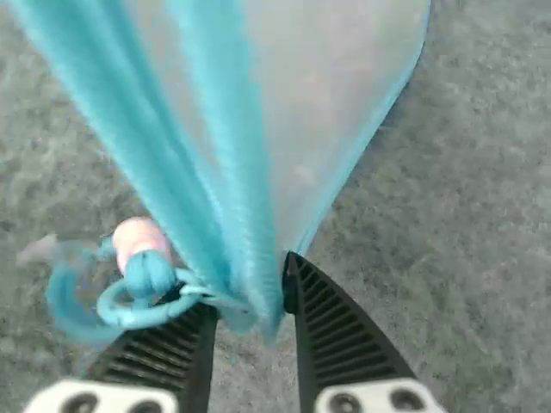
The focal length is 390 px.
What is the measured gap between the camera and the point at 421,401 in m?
0.074

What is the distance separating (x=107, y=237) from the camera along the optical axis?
0.211m

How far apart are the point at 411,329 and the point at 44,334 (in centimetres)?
19.6

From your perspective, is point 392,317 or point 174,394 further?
point 392,317

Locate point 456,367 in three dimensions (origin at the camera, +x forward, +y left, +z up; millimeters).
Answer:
(215, -96, -89)

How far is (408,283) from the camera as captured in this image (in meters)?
0.220

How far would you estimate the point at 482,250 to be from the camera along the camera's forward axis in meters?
0.226

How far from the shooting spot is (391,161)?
0.758 ft

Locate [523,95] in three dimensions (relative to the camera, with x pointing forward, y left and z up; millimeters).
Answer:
(247, -152, 71)

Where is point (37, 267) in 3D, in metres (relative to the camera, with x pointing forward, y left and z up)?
(0.206, 0.130, -0.032)

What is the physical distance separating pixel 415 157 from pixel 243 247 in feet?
0.512

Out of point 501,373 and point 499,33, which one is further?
point 499,33

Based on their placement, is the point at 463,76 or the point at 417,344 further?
the point at 463,76

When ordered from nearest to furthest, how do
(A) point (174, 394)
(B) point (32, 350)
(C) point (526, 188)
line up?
(A) point (174, 394) < (B) point (32, 350) < (C) point (526, 188)

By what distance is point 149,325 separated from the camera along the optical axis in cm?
9.2

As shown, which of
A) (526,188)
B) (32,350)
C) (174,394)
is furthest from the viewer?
(526,188)

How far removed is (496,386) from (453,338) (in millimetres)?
35

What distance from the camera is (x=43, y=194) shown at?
21.2 cm

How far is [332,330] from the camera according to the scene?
0.096 m

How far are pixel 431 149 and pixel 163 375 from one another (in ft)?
0.669

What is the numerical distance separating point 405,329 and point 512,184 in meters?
0.110

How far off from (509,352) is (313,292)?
0.170m

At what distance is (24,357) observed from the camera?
19.9cm
